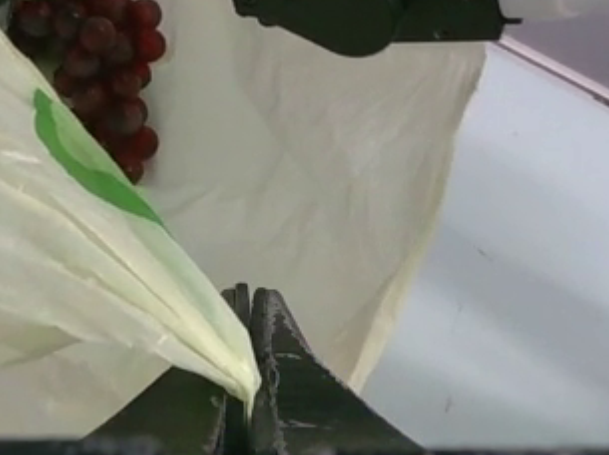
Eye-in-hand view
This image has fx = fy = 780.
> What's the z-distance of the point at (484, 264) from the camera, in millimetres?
497 mm
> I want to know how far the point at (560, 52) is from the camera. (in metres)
0.642 m
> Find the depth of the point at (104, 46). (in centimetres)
35.9 cm
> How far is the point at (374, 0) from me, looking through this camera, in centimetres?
20.5 cm
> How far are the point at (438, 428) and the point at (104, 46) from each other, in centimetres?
26.9 cm
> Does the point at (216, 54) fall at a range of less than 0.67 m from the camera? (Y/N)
Y
